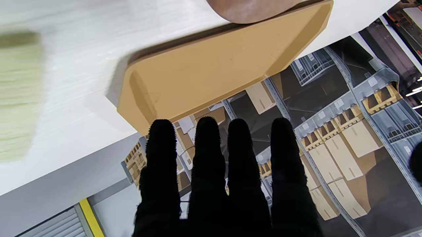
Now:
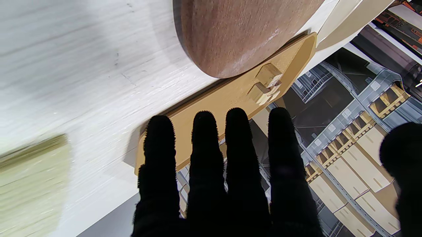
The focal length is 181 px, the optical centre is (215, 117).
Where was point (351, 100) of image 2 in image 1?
[346, 92]
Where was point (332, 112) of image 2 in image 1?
[325, 100]
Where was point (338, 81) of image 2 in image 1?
[338, 70]
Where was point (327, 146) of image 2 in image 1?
[313, 132]
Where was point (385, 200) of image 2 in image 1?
[354, 189]
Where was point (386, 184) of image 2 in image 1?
[359, 174]
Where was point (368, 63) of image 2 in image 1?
[371, 58]
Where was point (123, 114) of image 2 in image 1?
[110, 31]
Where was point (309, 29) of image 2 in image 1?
out of view
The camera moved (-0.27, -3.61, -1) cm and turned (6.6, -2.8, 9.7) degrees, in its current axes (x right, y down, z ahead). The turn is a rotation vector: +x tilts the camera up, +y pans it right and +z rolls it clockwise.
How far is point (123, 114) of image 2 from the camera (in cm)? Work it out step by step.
Match in image 1: (110, 31)
Lens distortion: small
Without the rotation = (110, 31) rotated by (-6.6, 2.8, -9.7) degrees = (115, 74)
Shift in y = 74 − 114 = -40 px
Pixels from centre = 74 − 117 = -43 px
Depth = (focal length × move down − pixels from centre × move ahead) / shift = (181 × (-3.61) − (-43) × (-1)) / (-40) = (-653.41 − 43) / (-40) = -696.41 / (-40) = 17.4 cm
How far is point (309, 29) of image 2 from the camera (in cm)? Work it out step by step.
Match in image 1: out of view, so can't triangulate
Depth by eye ≈ 30.1 cm
